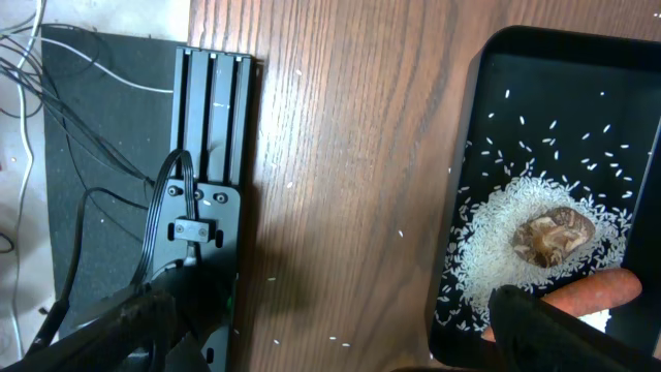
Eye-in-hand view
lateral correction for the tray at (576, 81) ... right
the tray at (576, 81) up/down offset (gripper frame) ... 0.030 m up
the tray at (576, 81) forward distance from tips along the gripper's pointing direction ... 0.210 m
